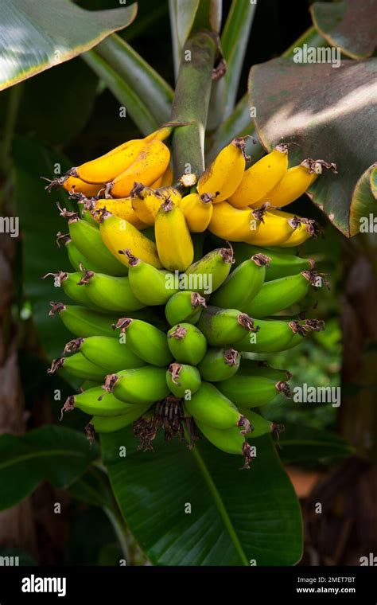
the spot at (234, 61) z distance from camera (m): 1.48
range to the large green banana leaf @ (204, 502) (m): 1.36
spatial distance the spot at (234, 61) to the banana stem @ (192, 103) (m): 0.27
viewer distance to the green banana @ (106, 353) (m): 1.14
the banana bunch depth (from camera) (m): 1.10
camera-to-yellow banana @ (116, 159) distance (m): 1.20
